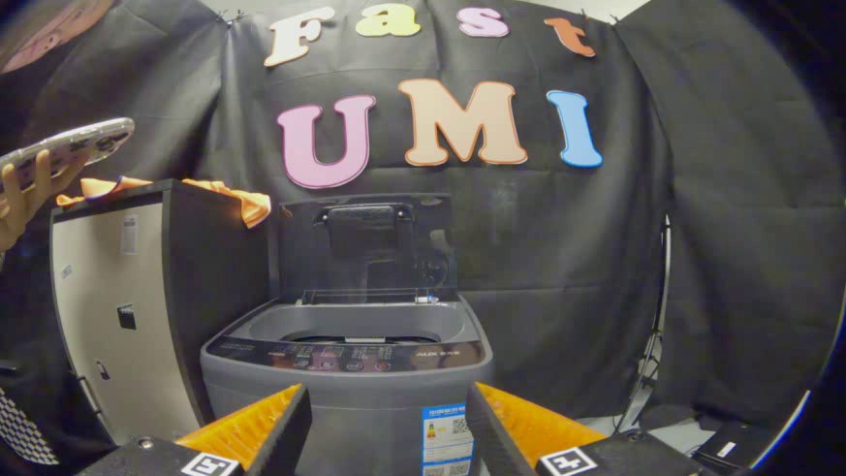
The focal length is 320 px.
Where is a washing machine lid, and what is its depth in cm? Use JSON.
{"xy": [363, 251], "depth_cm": 59.4}
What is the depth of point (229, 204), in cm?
46.2
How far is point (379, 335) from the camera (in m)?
0.574
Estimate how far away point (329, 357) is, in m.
0.359
